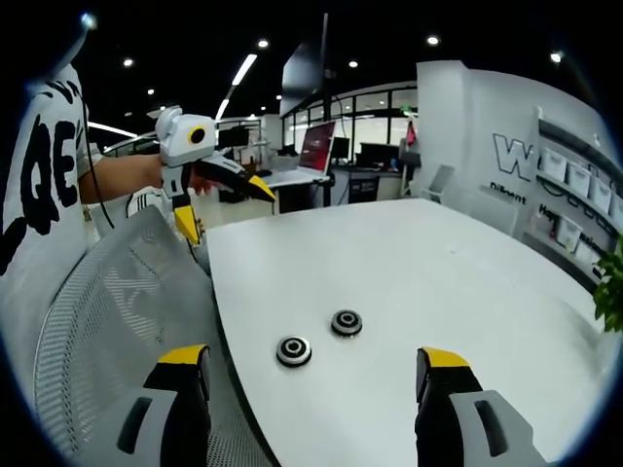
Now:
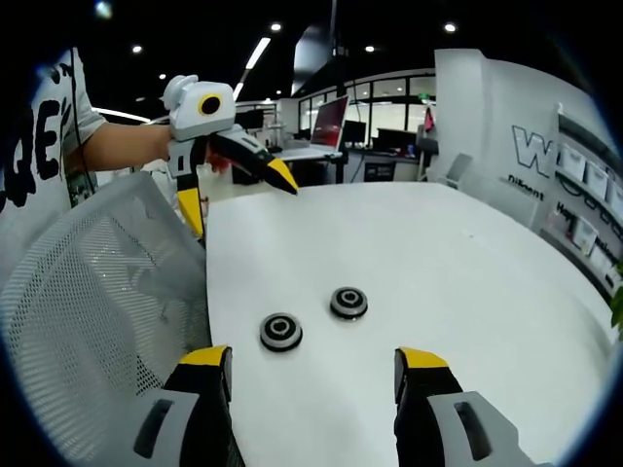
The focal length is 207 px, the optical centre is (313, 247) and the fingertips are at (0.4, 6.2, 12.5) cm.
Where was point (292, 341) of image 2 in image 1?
[303, 358]
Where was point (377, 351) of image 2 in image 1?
[374, 362]
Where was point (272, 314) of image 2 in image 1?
[285, 336]
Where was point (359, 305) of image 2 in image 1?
[355, 325]
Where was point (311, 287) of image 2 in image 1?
[312, 310]
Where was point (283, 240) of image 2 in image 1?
[281, 267]
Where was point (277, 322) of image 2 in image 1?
[291, 343]
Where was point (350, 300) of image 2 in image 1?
[348, 321]
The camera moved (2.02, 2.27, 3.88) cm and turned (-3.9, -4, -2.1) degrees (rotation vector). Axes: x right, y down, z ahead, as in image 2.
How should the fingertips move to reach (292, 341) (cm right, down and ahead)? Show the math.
Same point in image 1: (303, 358)
Lens distortion: small
Corrected for the turn = (303, 358) rotated by (3.9, 4, 2.1) degrees = (314, 340)
Shift in x = 314 - 292 = 22 px
Pixels from centre = 314 - 313 = 1 px
Depth = (focal length * move right - pixels from centre * move ahead) / shift = (207 * 2.02 - 1 * 3.88) / 22 = (418.14 - 3.88) / 22 = 414.26 / 22 = 18.8 cm
Right of the camera ≈ -2.1 cm
Down from the camera ≈ 9.2 cm
From the fingertips = (right, down, depth) - fingertips = (-2.1, 9.2, 18.8) - (0.4, 6.2, 12.5) = (-2.5, 3.0, 6.3) cm
Between the fingers? no
